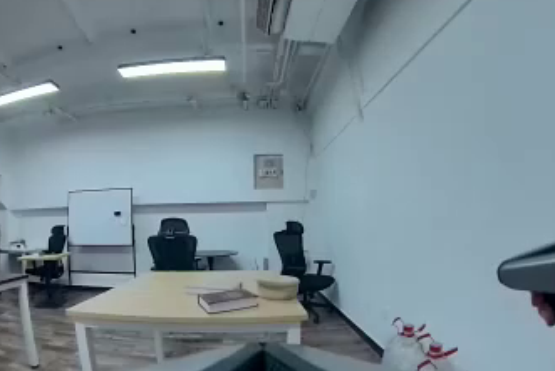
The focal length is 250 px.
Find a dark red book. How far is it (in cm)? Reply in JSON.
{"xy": [227, 303], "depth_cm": 98.1}
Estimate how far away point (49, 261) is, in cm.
328.4
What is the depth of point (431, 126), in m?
1.276
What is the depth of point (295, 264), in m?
3.057
